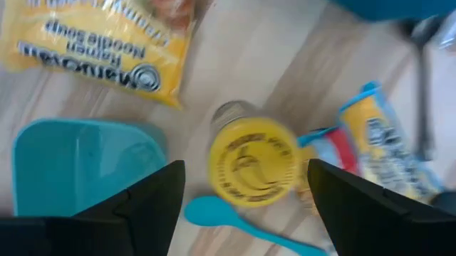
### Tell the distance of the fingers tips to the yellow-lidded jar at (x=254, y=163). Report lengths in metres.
0.005 m

